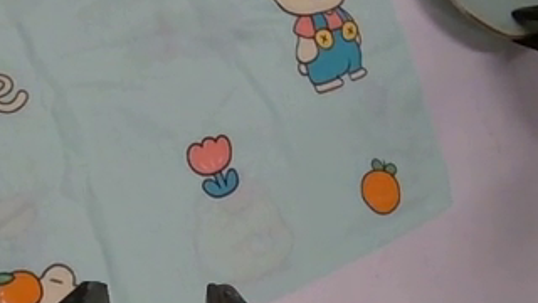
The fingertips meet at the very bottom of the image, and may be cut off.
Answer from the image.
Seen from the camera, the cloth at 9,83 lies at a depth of 353 mm.
